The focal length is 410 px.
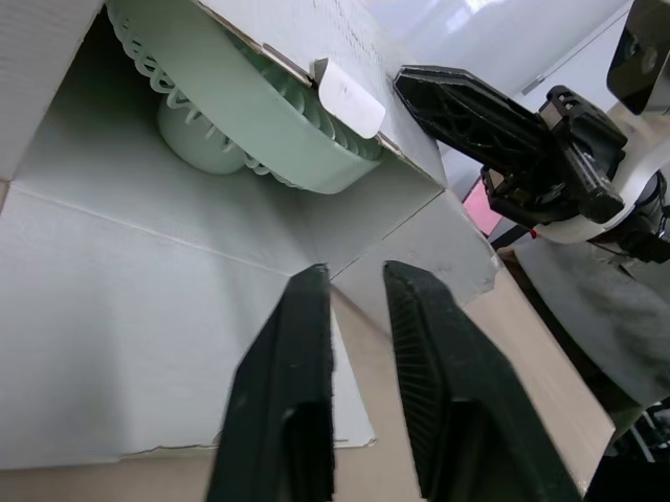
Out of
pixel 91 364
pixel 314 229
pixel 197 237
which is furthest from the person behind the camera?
pixel 314 229

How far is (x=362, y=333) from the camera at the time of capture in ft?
0.758

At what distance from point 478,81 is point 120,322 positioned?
18.0 centimetres

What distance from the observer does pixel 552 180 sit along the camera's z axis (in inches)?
7.76

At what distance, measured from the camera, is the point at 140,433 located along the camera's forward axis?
107mm

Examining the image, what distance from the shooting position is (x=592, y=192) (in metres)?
0.160

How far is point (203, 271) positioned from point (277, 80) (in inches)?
3.02

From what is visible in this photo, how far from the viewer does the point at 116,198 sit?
0.487 ft

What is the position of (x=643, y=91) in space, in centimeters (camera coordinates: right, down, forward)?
(13.5, -7.0, 18.0)

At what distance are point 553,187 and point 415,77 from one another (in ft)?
0.281

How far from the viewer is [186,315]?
5.57 inches

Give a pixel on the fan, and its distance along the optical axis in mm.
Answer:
(241, 137), 148 mm

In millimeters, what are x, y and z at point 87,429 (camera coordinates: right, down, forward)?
(-61, 43, 98)

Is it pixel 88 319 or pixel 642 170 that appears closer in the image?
pixel 88 319

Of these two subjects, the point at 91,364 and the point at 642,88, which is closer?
the point at 91,364

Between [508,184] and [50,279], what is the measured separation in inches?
7.72

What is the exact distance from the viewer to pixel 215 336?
14.6cm

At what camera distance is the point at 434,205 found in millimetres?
200
